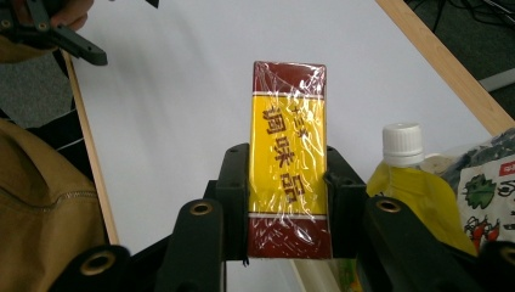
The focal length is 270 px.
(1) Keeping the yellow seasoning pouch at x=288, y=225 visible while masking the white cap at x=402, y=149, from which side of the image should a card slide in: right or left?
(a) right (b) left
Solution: a
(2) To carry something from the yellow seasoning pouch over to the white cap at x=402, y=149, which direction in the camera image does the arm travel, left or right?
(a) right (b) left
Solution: a
